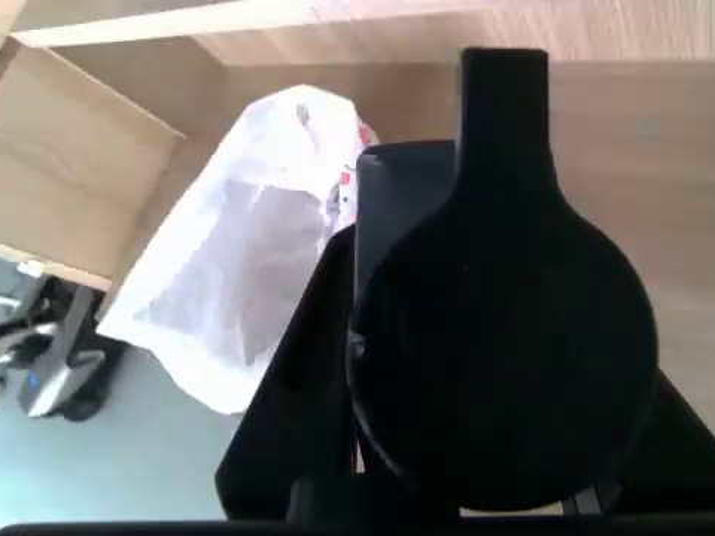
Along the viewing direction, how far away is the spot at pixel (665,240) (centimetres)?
37.4
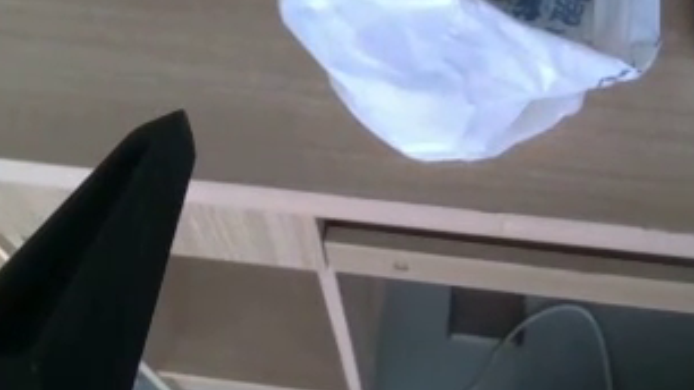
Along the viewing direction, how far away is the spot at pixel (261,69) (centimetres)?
50.1
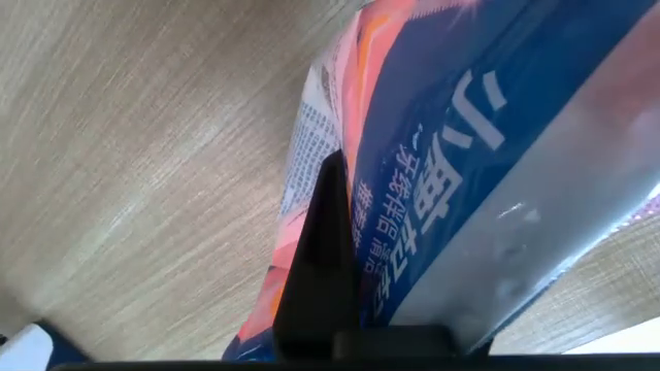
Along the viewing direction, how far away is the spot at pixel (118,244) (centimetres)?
25.4
